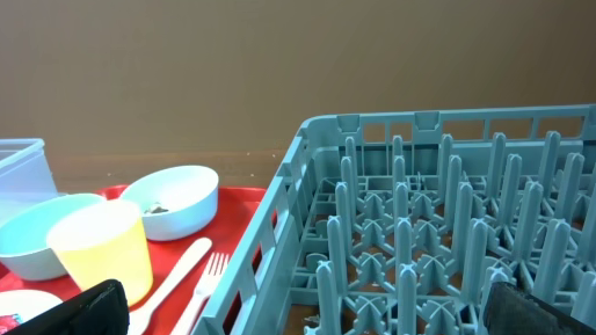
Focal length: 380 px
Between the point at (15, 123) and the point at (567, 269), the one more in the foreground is the point at (567, 269).
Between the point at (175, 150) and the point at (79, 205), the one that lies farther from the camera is the point at (175, 150).
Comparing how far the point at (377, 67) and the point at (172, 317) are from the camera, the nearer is the point at (172, 317).
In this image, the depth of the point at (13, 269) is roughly 39 cm.
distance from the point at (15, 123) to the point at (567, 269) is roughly 90 cm
